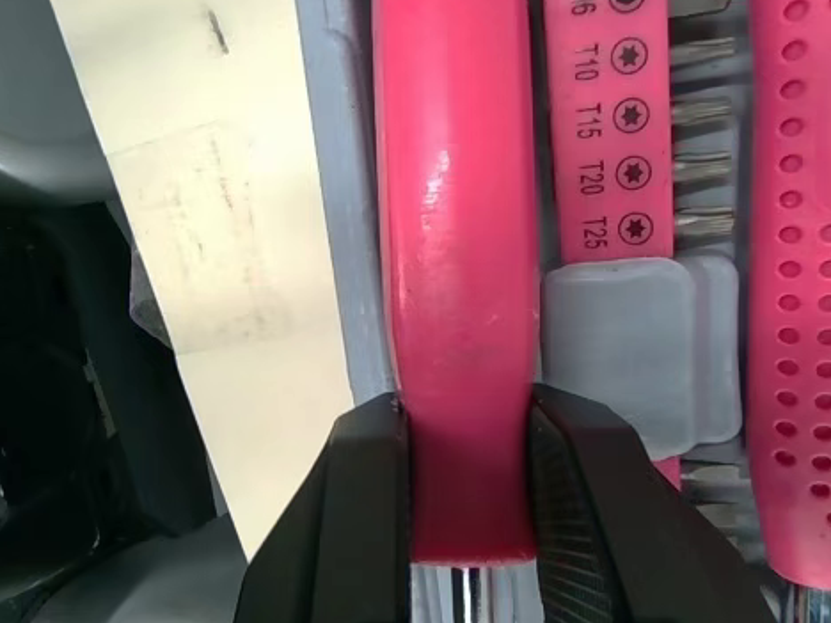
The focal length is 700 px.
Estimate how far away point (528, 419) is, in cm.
9.1
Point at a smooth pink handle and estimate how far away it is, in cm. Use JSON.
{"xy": [451, 15], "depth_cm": 8.3}
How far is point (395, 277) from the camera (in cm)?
8.8
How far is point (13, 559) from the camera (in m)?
0.238
